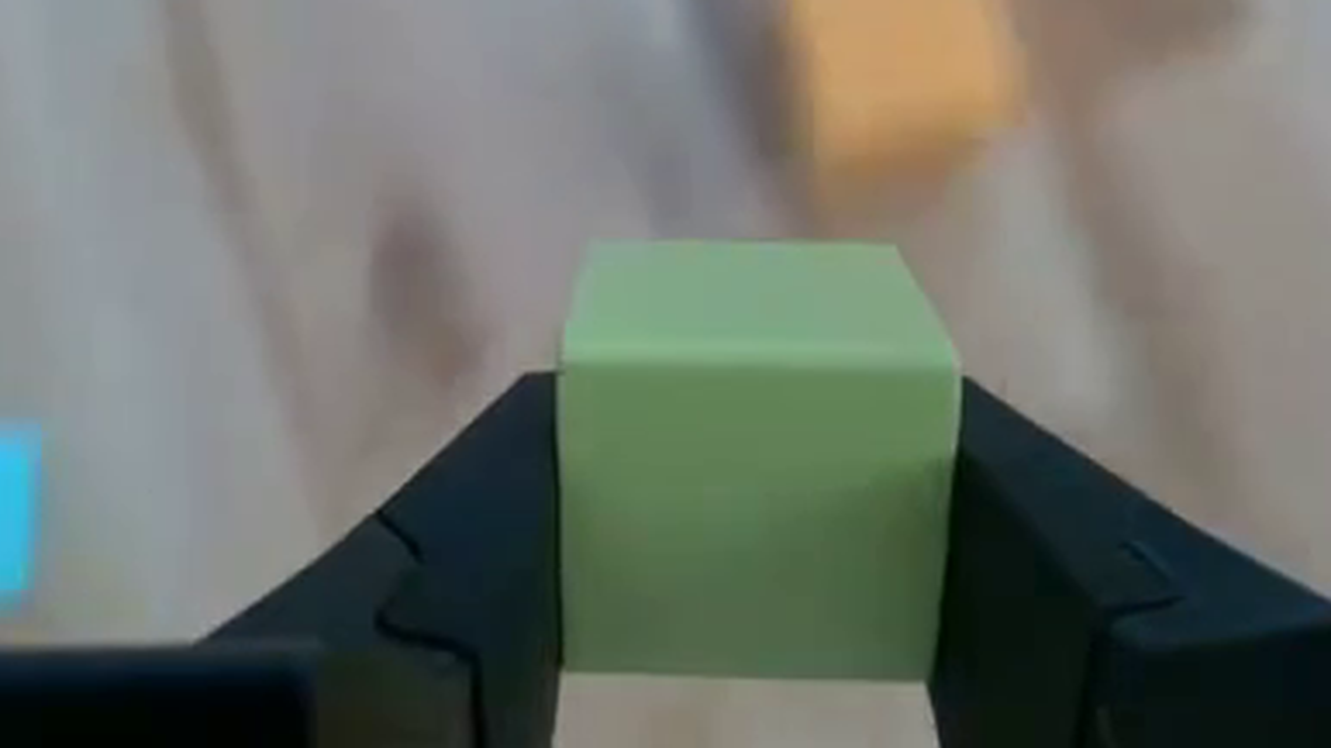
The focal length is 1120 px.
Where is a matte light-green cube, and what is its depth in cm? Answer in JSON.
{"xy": [756, 349], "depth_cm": 8.5}
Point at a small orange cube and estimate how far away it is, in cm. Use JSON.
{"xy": [905, 56], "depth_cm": 16.4}
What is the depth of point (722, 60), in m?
0.199
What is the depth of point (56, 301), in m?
0.216
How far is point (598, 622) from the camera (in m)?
0.090
